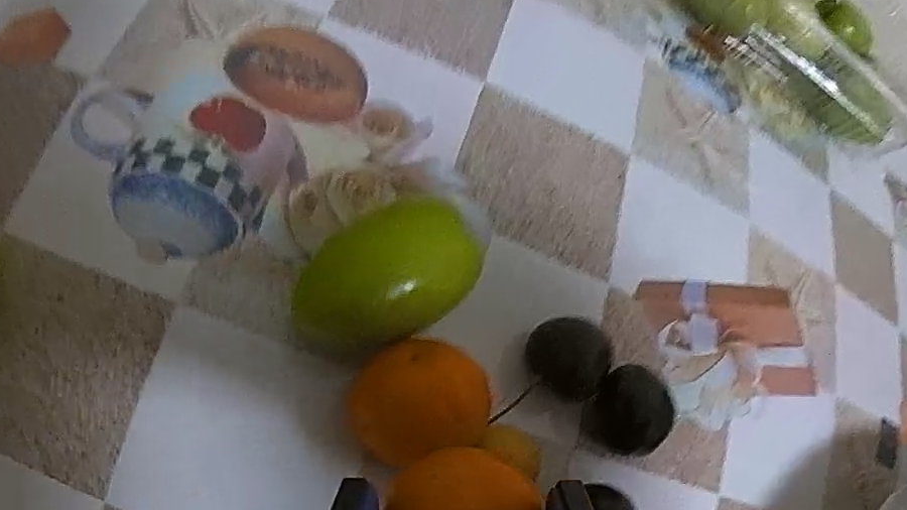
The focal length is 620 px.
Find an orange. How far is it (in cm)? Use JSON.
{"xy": [418, 398], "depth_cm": 15.5}
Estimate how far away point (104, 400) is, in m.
0.154
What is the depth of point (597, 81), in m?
0.245
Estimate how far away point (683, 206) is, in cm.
24.3
